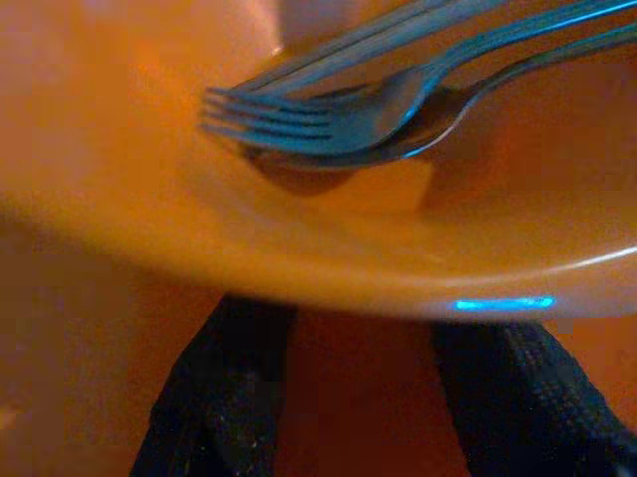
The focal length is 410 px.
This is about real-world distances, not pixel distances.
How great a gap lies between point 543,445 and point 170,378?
0.057 m

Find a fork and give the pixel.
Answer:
(328, 119)

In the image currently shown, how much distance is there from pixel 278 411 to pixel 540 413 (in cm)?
4.6

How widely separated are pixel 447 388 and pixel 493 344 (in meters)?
0.020

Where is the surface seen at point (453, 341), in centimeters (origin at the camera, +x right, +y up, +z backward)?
(2.5, -1.9, -7.5)

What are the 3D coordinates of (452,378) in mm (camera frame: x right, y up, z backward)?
(25, -26, -77)

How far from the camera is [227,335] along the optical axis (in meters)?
0.068

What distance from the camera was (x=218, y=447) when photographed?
60 millimetres

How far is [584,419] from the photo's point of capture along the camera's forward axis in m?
0.055

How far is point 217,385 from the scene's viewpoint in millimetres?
62

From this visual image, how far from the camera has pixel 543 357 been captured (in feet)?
0.203

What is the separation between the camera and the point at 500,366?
6.5 cm

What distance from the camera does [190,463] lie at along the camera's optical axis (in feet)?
0.173

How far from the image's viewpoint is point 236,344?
0.068m
